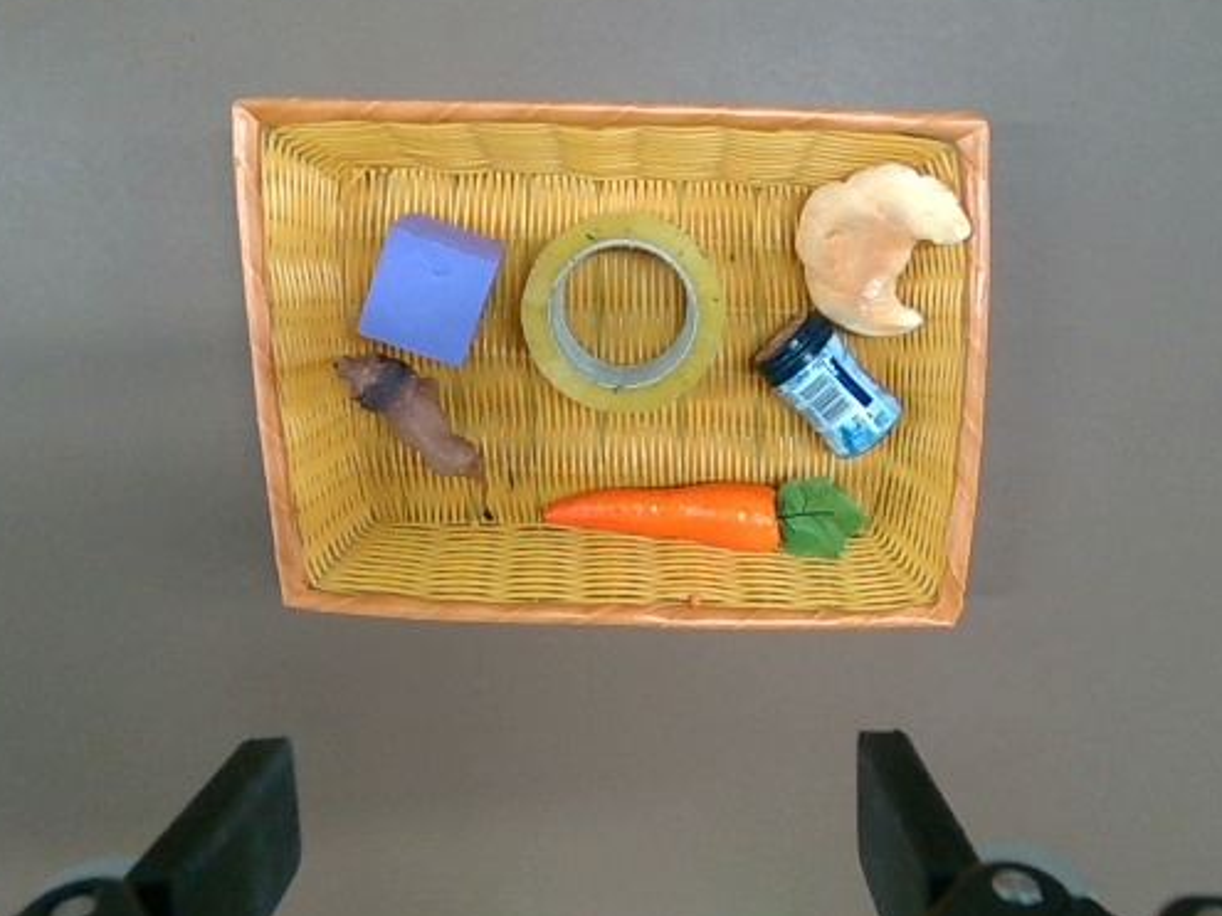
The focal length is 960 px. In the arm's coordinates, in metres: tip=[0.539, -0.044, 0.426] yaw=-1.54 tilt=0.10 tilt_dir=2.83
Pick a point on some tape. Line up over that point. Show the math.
Tape: at (596, 383)
Where the gripper would land: (640, 352)
Offset right in the picture ≈ -0.024 m
Offset up in the picture ≈ -0.009 m
Picture right, in the arm's axes = (cos(yaw), sin(yaw)) = (cos(-1.54), sin(-1.54)) = (0.031, -1.000)
Picture up, in the arm's axes = (-sin(yaw), cos(yaw)) = (1.000, 0.031)
Move = offset right × picture right + offset up × picture up = -0.024 × (0.031, -1.000) + (-0.009) × (1.000, 0.031) = (-0.010, 0.024) m
New position = tip + move = (0.539, -0.044) + (-0.010, 0.024) = (0.529, -0.020) m
Distance to move = √((-0.010)² + 0.024²) = 0.026 m
Lined up to begin with (within 0.02 m)? 0.026 ≥ 0.02, so no
